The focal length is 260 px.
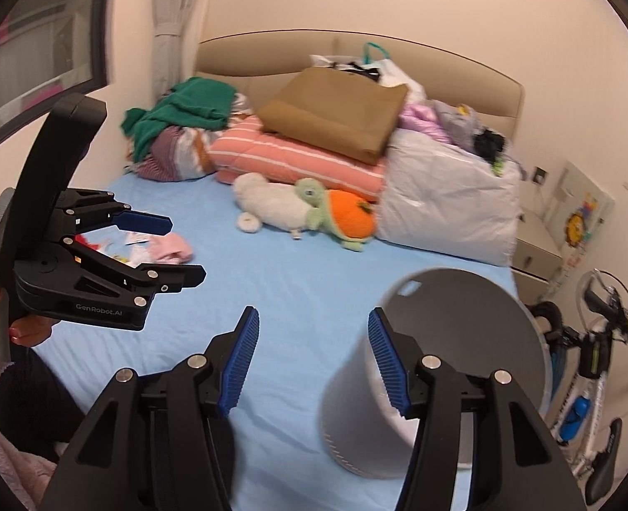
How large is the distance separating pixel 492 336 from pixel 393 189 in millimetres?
491

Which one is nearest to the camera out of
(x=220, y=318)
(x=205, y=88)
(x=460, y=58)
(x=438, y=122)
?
(x=220, y=318)

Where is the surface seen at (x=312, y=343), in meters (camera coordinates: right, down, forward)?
(-0.002, 0.174, 0.485)

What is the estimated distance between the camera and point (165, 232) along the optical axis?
0.208m

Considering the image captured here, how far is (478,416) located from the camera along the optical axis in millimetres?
63

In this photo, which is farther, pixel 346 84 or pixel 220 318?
pixel 346 84

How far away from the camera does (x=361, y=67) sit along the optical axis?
779 millimetres

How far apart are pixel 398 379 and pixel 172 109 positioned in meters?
1.169

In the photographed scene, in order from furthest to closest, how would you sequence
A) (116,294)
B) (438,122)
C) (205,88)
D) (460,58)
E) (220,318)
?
1. (205,88)
2. (460,58)
3. (438,122)
4. (220,318)
5. (116,294)

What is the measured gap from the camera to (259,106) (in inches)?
43.28

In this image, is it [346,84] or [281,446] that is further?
[346,84]

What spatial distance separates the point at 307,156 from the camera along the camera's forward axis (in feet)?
2.382

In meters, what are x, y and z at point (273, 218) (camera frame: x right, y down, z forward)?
(-0.113, -0.102, 0.699)

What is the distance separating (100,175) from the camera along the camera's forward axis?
87.1 cm

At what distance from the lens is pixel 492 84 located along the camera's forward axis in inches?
27.57

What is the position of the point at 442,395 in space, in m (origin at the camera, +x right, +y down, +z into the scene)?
(0.039, 0.043, 0.063)

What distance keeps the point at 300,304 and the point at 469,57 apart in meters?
1.199

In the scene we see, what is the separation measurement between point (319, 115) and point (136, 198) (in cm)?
76.2

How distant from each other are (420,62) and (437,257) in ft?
2.625

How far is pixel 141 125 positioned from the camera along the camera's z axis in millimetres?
801

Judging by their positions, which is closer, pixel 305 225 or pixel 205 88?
pixel 305 225

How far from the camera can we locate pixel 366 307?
1.826 feet

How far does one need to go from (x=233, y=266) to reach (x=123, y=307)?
524mm
